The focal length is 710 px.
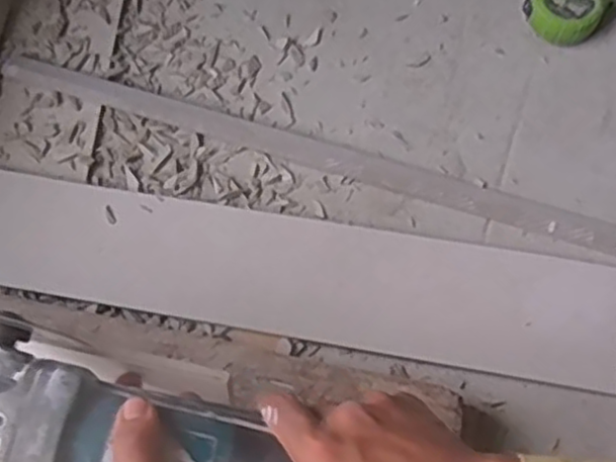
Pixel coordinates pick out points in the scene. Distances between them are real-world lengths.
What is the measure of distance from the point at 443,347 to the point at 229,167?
0.836 feet

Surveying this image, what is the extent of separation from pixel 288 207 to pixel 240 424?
0.300 meters

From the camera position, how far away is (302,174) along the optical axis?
664 millimetres

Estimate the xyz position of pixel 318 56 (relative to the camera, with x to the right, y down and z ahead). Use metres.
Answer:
(0.009, -0.168, 0.705)

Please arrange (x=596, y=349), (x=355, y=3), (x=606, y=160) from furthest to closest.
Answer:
(x=355, y=3) > (x=606, y=160) > (x=596, y=349)

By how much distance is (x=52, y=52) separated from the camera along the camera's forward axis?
2.360 ft

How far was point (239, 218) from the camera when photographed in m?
0.629

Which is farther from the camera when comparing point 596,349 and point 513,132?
point 513,132

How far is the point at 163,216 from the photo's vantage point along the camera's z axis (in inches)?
25.03

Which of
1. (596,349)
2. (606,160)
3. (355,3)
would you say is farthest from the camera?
(355,3)

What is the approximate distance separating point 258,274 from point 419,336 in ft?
0.478

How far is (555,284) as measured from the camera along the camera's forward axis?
604 millimetres

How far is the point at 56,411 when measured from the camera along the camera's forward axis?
13.80 inches

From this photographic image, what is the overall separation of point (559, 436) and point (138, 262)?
1.259ft

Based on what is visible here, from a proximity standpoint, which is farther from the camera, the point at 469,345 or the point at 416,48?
the point at 416,48

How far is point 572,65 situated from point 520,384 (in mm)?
302

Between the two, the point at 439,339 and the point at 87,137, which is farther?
the point at 87,137

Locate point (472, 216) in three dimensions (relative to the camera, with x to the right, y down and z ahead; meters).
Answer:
(0.145, -0.012, 0.638)

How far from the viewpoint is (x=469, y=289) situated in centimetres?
60.3

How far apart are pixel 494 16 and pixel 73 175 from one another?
42.8 cm

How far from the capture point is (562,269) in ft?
1.997

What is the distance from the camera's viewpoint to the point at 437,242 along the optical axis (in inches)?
24.18

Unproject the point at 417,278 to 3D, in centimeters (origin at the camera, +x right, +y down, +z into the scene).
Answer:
(9.2, 4.1, 60.8)
